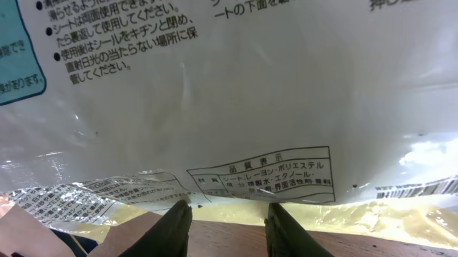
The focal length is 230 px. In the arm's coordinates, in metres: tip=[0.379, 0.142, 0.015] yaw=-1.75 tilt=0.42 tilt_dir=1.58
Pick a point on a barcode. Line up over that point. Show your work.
Barcode: at (444, 186)
Spot straight below the gripper: (231, 204)
Error right in the picture ≈ 0.069 m
Error up in the picture ≈ 0.023 m
Picture right, in the arm's axes = (cos(yaw), sin(yaw)) = (cos(-1.75), sin(-1.75)) = (-0.178, -0.984)
Picture up, in the arm's axes = (-sin(yaw), cos(yaw)) = (0.984, -0.178)
Move = error right × picture right + error up × picture up = 0.069 × (-0.178, -0.984) + 0.023 × (0.984, -0.178) = (0.010, -0.072) m
Goal = tip + move = (0.379, 0.142) + (0.010, -0.072) = (0.389, 0.070) m
Length of the move = √(0.010² + (-0.072)²) = 0.073 m
Lined up to begin with (within 0.02 m)? 0.073 ≥ 0.02, so no
